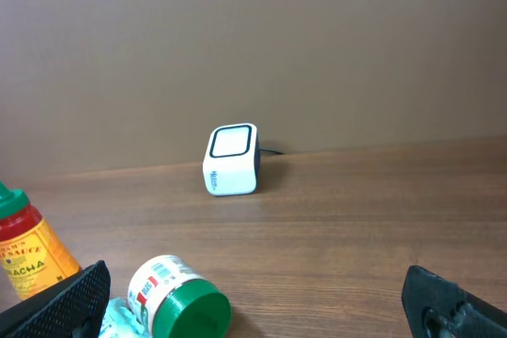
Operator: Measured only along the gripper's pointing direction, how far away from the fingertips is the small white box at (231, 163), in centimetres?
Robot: 38.6
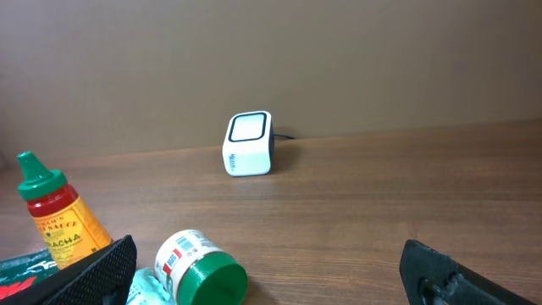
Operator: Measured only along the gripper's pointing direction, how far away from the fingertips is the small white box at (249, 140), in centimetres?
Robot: 40.1
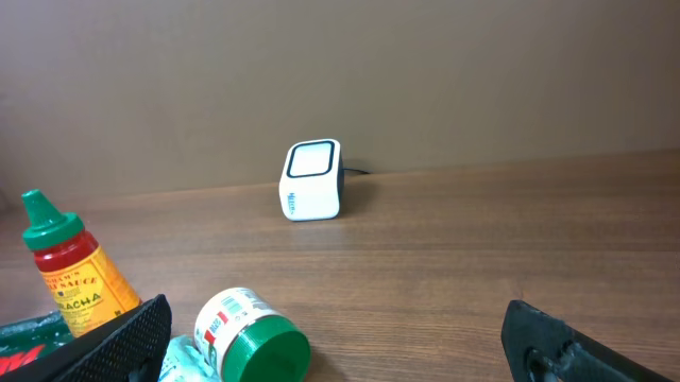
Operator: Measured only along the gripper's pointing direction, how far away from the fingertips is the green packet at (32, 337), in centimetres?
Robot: 18.9
